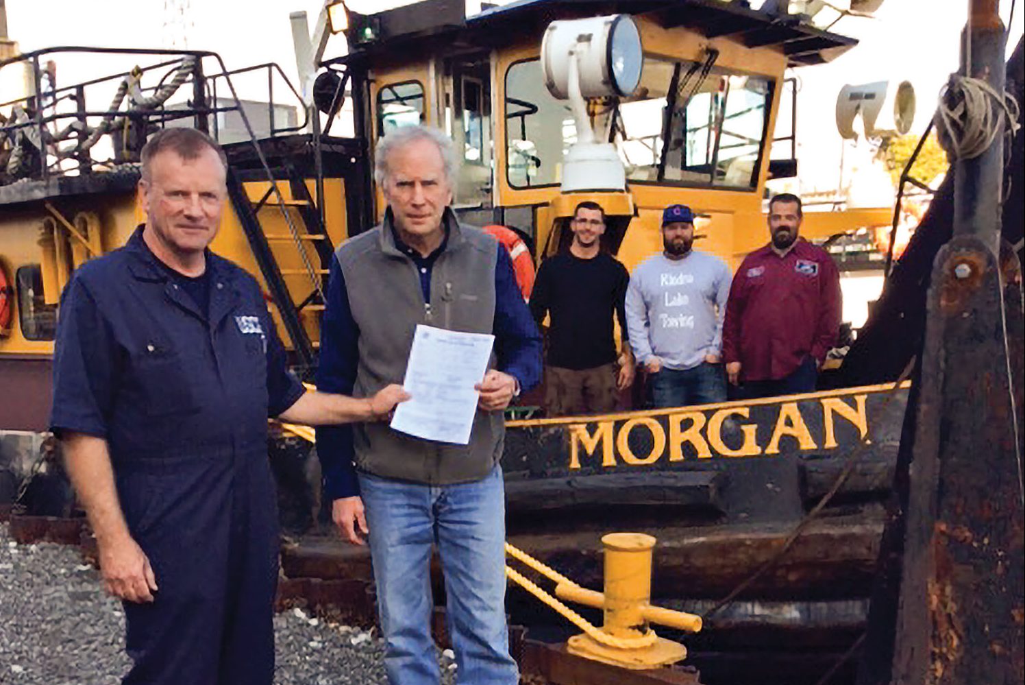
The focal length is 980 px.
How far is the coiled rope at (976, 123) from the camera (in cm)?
159.3
